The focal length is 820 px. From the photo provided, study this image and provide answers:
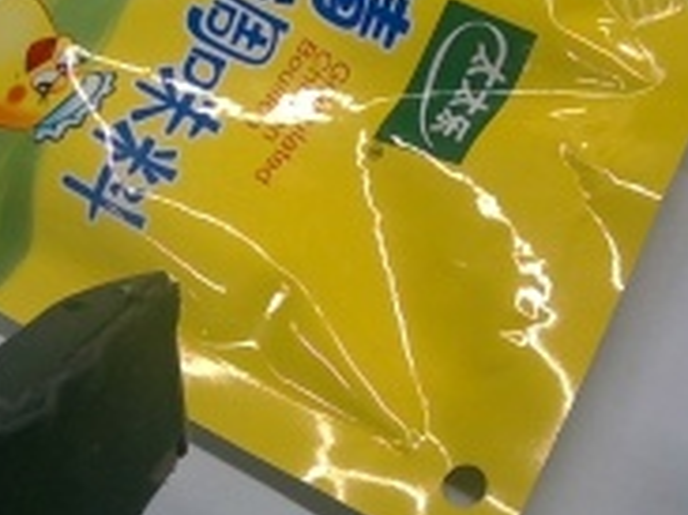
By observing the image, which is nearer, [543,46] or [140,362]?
[140,362]

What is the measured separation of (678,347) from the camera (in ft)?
0.440

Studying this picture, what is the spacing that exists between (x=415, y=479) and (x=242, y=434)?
3.0cm

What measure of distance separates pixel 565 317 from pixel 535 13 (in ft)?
0.205

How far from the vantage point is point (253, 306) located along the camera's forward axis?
145 millimetres

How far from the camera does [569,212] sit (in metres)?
0.138

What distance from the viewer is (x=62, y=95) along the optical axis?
169 mm

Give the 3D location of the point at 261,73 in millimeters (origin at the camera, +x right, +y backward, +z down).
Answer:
(-15, -164, -36)

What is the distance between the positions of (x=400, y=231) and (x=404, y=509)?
0.156ft

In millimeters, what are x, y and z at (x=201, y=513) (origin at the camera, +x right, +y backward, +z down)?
(-23, -139, 42)

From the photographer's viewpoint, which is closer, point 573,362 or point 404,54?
point 573,362

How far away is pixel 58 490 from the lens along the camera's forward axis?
71 millimetres

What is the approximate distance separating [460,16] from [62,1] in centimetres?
8.3

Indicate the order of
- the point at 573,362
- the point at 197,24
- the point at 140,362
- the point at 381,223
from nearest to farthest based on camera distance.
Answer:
the point at 140,362 → the point at 573,362 → the point at 381,223 → the point at 197,24

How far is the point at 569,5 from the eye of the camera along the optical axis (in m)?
0.154

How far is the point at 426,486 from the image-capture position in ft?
0.409

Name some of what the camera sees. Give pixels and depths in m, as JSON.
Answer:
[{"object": "yellow pouch", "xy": [306, 125], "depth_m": 0.158}]

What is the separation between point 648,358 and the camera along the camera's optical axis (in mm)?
134
